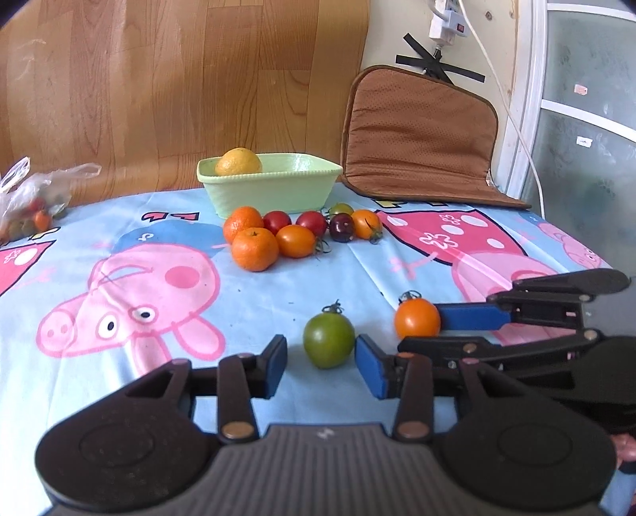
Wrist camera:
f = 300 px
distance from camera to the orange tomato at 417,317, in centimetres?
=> 16.7 cm
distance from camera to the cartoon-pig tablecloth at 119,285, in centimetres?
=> 19.8 cm
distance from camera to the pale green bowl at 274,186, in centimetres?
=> 30.4 cm
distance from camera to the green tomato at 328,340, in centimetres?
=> 14.4 cm
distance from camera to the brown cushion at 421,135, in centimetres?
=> 51.1 cm
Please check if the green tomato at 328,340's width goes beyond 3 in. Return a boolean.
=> False
